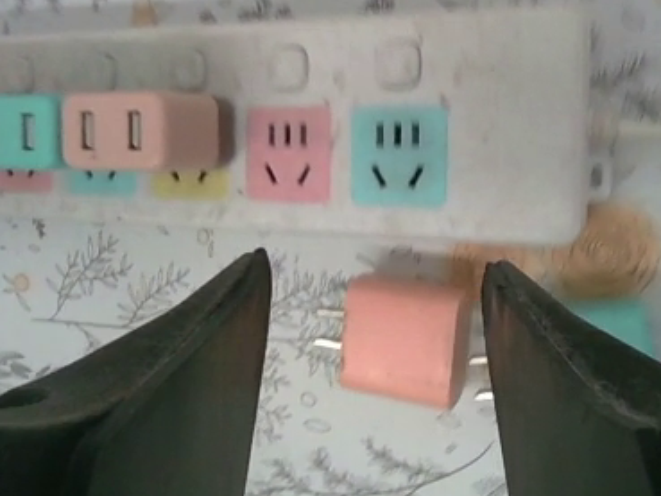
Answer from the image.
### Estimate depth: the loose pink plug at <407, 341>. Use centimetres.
Approx. 24.9 cm.

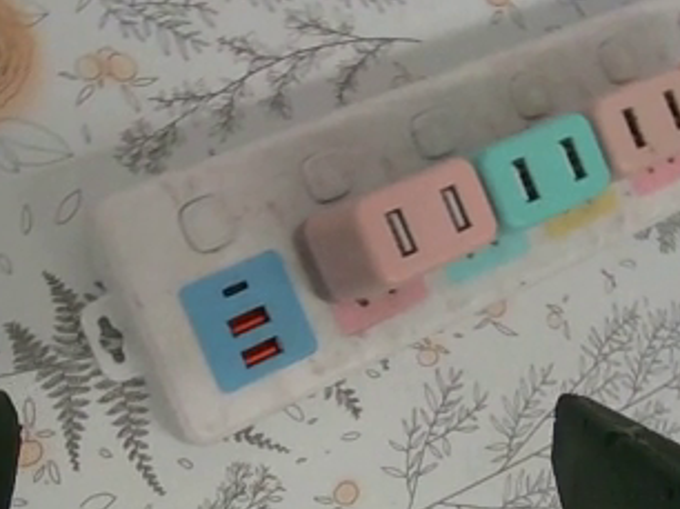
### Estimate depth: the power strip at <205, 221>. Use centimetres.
Approx. 25.5 cm.

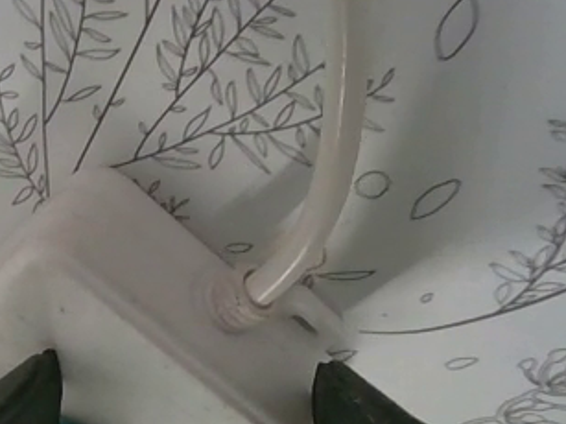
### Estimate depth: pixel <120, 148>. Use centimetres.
Approx. 14.3 cm.

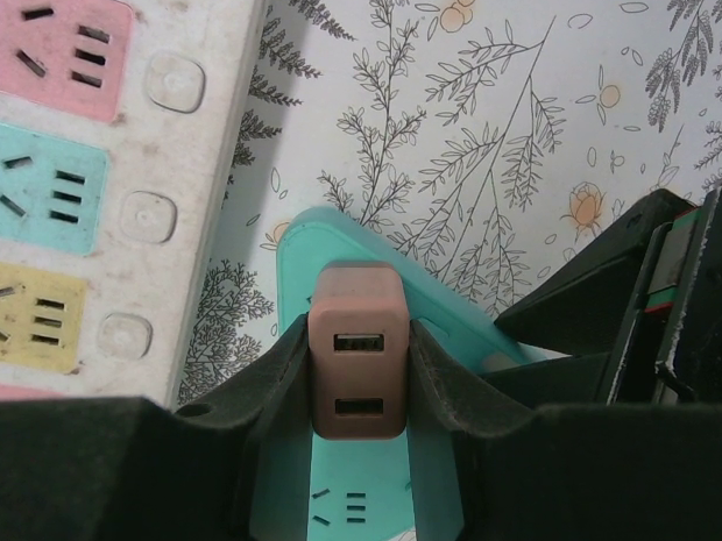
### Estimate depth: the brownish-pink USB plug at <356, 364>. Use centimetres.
Approx. 11.9 cm.

